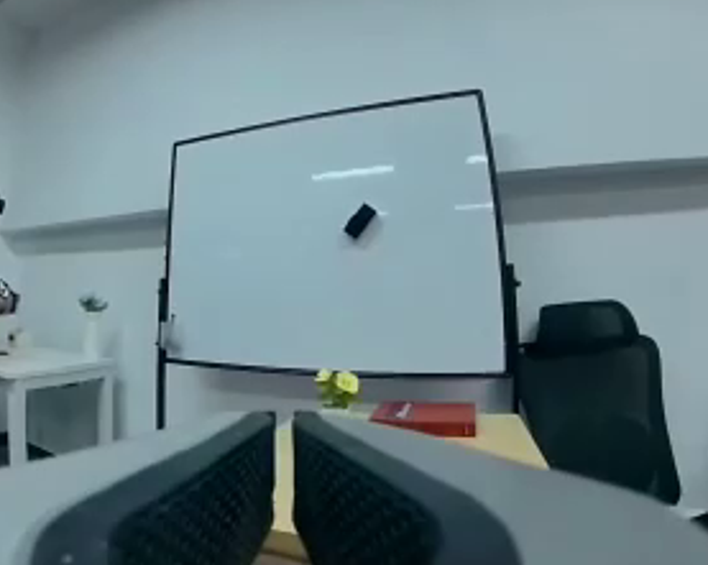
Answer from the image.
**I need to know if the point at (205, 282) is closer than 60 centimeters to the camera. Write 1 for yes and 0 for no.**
0

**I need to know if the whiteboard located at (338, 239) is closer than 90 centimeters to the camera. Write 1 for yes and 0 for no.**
0

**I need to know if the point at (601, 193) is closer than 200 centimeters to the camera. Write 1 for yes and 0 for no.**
1

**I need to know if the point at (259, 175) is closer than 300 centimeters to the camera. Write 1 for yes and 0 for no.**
1

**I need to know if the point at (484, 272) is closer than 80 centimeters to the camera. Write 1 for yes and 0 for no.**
0

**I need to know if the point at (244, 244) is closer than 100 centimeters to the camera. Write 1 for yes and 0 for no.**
0

